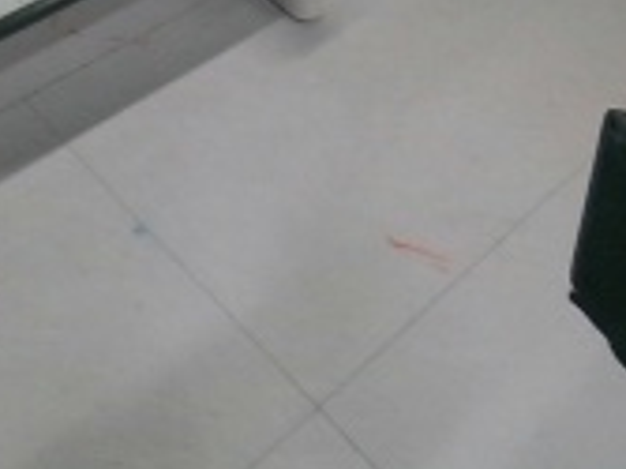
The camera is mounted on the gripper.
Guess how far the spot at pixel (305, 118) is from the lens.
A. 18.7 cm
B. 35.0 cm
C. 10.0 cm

A.

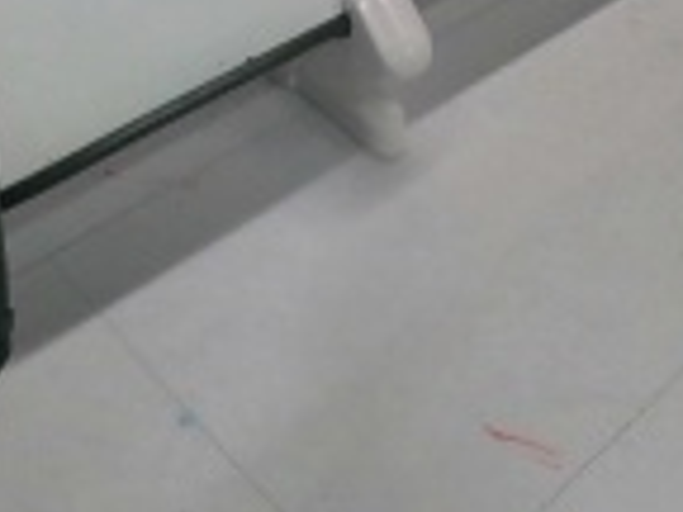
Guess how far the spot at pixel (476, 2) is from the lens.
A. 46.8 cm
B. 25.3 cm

B.

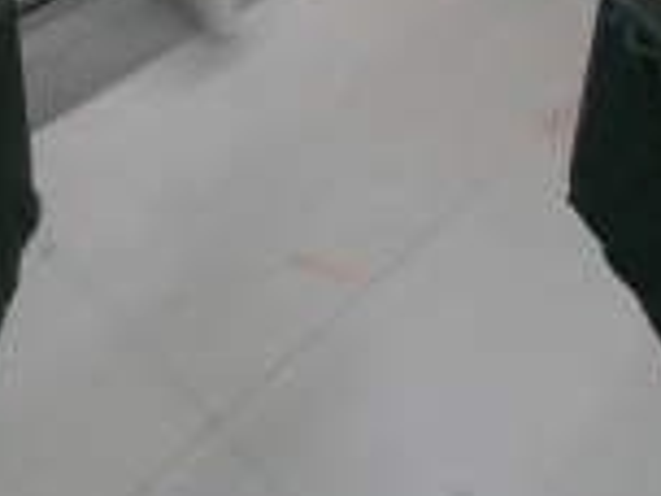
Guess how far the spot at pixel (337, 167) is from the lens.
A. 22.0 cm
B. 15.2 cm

A.

